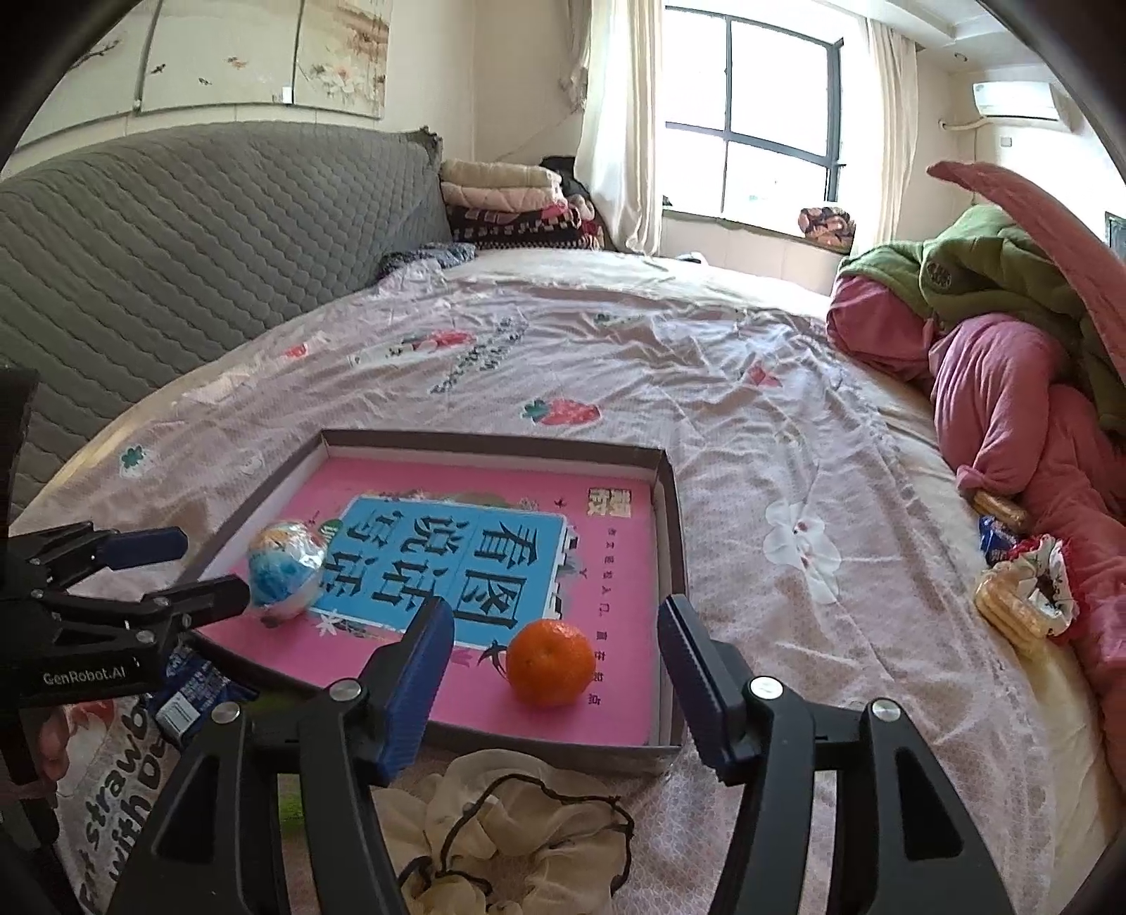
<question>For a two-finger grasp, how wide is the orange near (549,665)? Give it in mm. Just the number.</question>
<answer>39</answer>
